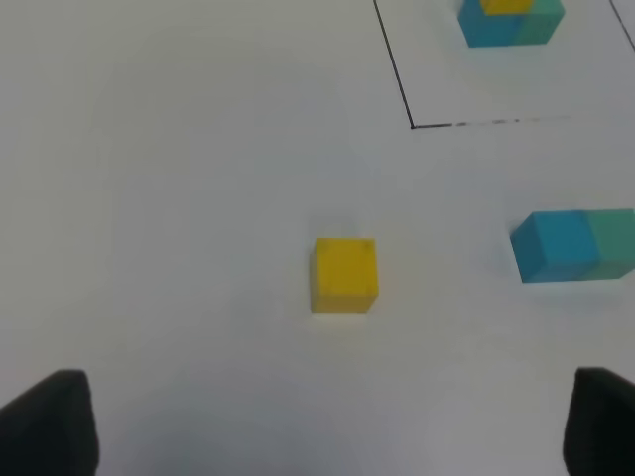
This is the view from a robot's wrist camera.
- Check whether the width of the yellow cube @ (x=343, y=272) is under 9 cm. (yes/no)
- yes
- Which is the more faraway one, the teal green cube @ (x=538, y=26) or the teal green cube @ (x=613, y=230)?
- The teal green cube @ (x=538, y=26) sits farther back.
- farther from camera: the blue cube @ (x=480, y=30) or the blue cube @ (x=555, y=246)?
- The blue cube @ (x=480, y=30), it's more distant.
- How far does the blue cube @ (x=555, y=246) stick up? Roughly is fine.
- I'd say 4 cm.
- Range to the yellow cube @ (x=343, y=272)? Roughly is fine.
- The yellow cube @ (x=343, y=272) sits about 39 cm away.
